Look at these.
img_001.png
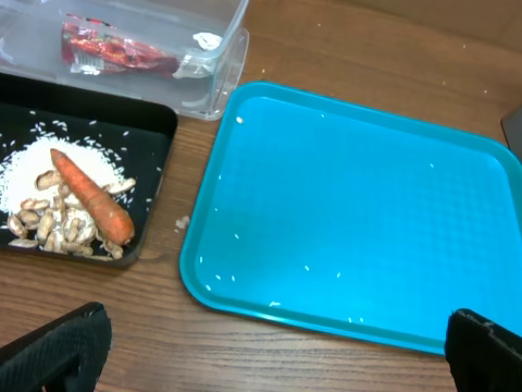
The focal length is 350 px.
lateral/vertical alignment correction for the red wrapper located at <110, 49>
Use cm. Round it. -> left 20, up 5
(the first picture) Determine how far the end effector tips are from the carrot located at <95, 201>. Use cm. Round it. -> 30
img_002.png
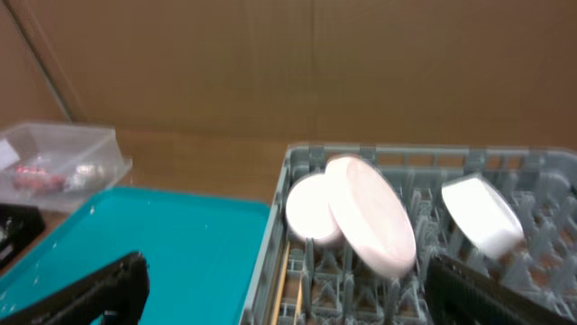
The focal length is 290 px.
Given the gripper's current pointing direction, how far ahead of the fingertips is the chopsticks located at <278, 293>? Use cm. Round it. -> 22
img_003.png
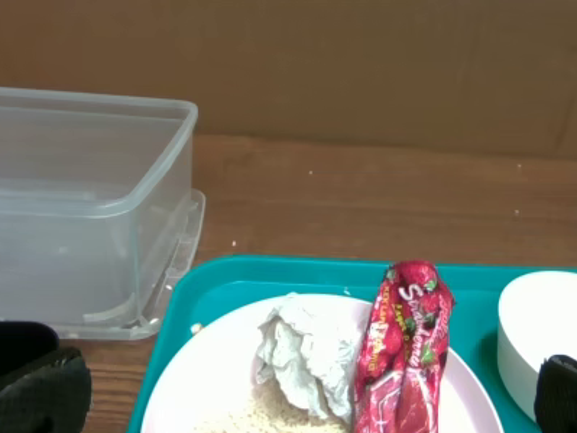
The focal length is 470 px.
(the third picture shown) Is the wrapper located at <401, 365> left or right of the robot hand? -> right
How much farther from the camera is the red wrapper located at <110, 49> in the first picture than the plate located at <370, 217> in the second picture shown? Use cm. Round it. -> 6
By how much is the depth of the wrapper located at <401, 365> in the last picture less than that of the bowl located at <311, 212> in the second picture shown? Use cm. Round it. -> 18
